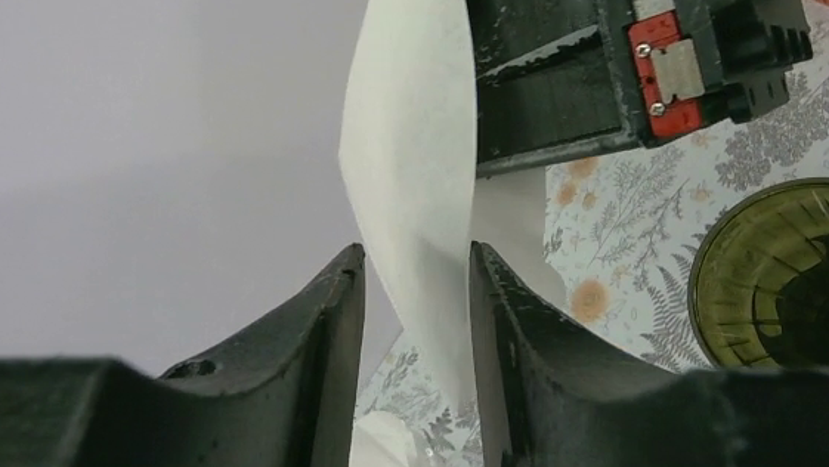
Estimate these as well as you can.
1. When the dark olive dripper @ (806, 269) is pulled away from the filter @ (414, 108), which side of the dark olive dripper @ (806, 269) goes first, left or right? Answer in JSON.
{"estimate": "right"}
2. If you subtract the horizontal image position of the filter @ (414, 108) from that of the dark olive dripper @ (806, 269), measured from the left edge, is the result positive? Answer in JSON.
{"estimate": "yes"}
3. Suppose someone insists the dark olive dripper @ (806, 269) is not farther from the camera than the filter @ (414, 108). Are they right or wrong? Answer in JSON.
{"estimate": "wrong"}
